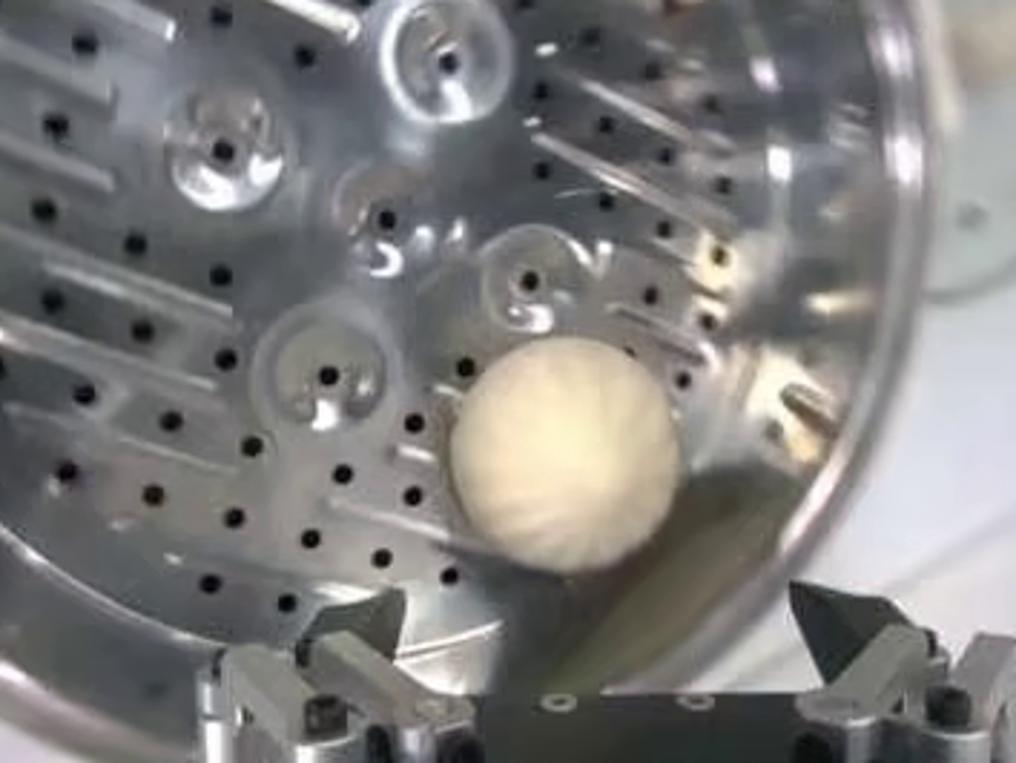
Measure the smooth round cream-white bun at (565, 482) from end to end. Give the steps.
Real span ≈ 7.0 cm
Endpoints: (565, 339), (565, 572)
Apparent span = 572 − 339 = 233 px
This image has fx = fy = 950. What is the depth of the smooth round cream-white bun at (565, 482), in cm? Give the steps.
Distance = focal length × real span ÷ apparent span = 950 × 7.0 ÷ 233 = 28.5 cm
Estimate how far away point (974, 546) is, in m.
0.588
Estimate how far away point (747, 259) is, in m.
0.319
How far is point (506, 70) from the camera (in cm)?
29.6
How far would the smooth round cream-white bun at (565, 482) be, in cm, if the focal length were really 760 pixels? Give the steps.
Distance = focal length × real span ÷ apparent span = 760 × 7.0 ÷ 233 = 22.8 cm
